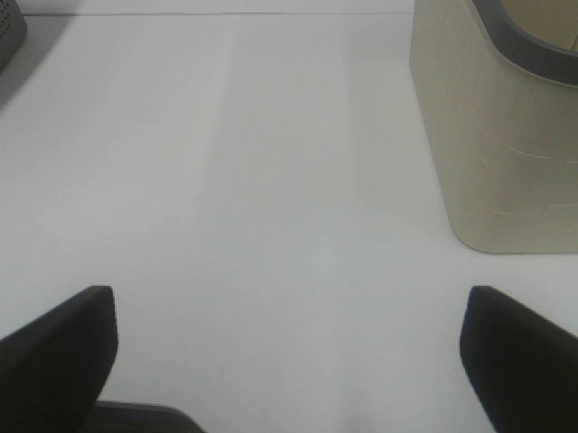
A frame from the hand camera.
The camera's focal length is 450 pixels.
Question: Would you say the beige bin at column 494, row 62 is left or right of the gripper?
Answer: Right, as far as I can tell.

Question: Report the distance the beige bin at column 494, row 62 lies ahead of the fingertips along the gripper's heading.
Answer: Approx. 19.3 cm.

